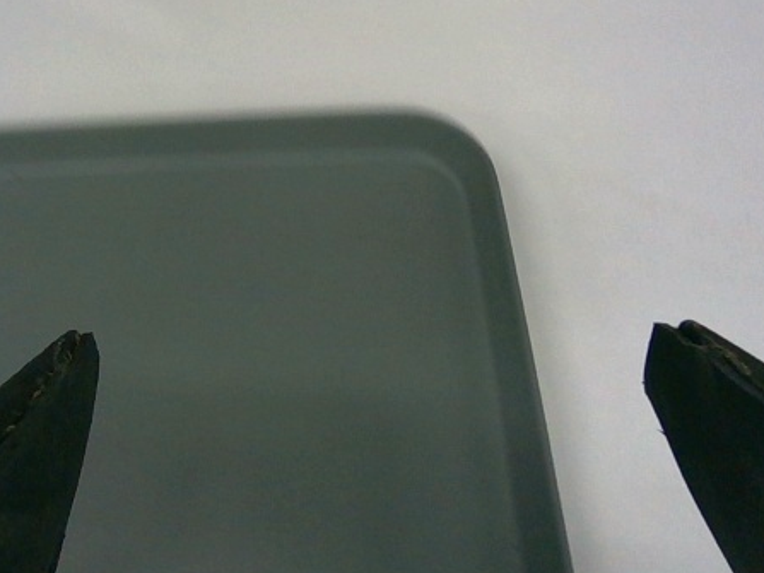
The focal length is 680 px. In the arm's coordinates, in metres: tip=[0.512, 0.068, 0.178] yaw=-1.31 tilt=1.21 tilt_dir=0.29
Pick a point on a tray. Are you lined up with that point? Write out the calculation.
Tray: pixel (291, 284)
Going straight down, the gripper lands at: (371, 523)
Error right in the image ~ -0.025 m
Error up in the image ~ 0.074 m
Image right, in the arm's axes = (cos(yaw), sin(yaw)) = (cos(-1.31), sin(-1.31)) = (0.258, -0.966)
Image up, in the arm's axes = (-sin(yaw), cos(yaw)) = (0.966, 0.258)
Move = error right * image right + error up * image up = -0.025 * (0.258, -0.966) + 0.074 * (0.966, 0.258) = (0.065, 0.043) m
New position = tip + move = (0.512, 0.068) + (0.065, 0.043) = (0.577, 0.111) m
Length of the move = sqrt(0.065**2 + 0.043**2) = 0.078 m
Lined up (within 0.02 m)? 0.078 >= 0.02, so no
